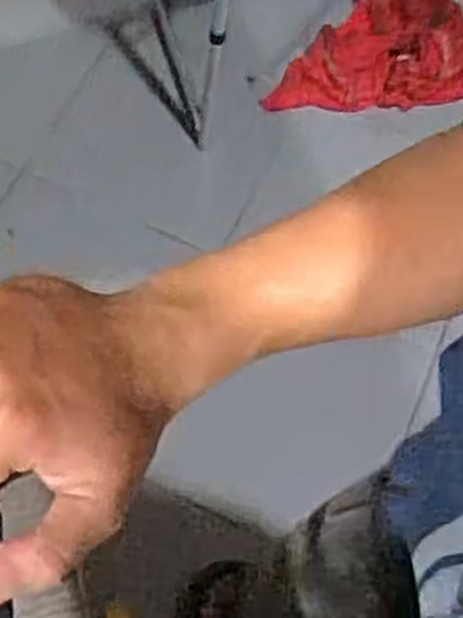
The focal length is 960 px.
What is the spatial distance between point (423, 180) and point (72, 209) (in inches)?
49.40

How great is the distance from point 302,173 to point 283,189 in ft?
0.155

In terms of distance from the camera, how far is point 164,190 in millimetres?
1707

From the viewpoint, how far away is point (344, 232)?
44.9 cm

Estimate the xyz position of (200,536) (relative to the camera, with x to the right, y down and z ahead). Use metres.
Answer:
(-0.046, 0.323, 1.422)

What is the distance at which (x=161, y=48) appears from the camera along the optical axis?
1749mm

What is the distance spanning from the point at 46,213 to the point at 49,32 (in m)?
0.346

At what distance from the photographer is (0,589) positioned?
1.146 feet

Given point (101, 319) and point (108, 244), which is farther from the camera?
point (108, 244)

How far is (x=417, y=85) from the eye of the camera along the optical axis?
5.893 ft

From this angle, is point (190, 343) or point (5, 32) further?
point (5, 32)

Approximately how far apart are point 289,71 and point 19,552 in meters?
1.484

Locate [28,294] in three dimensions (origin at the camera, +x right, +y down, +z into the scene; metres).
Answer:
(-0.084, -0.006, 0.393)

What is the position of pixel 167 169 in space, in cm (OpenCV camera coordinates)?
(-11.5, -25.1, 170.5)

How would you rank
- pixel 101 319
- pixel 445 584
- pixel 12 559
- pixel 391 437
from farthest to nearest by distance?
pixel 391 437 > pixel 445 584 > pixel 101 319 > pixel 12 559

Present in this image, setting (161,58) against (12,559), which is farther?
(161,58)

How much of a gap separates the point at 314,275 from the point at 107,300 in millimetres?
97

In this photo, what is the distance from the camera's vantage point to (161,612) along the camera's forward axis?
4.510 feet

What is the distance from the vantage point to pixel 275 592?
1401mm

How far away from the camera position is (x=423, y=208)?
0.457 metres

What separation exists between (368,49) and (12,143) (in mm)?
678

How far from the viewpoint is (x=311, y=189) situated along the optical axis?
1.789 meters

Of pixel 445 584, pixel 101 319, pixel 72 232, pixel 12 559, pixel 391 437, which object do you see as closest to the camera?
pixel 12 559
